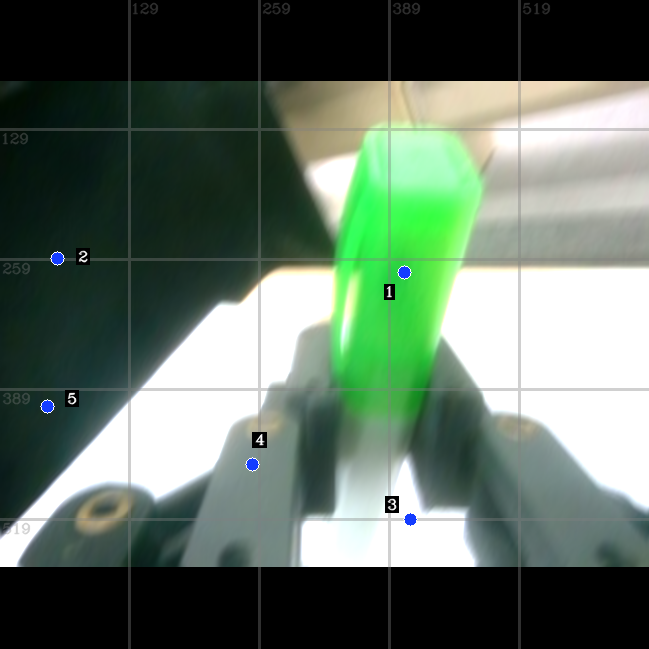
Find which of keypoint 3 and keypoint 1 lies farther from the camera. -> keypoint 3
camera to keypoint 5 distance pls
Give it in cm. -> 102.3 cm
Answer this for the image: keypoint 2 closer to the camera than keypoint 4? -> no
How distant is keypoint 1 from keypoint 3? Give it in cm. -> 23.3 cm
